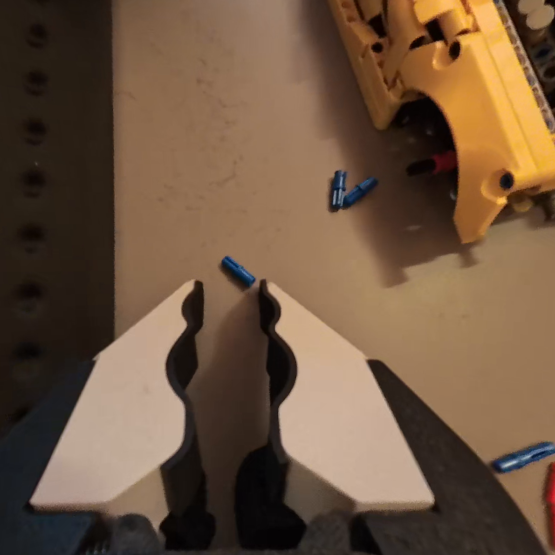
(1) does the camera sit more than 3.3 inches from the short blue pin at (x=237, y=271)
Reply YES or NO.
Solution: YES
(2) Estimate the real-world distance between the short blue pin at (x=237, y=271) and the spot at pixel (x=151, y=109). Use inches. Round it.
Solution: 3 inches
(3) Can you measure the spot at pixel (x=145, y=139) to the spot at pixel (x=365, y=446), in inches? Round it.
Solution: 6 inches
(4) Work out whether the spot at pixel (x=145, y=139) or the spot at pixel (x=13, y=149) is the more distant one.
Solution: The spot at pixel (x=145, y=139)
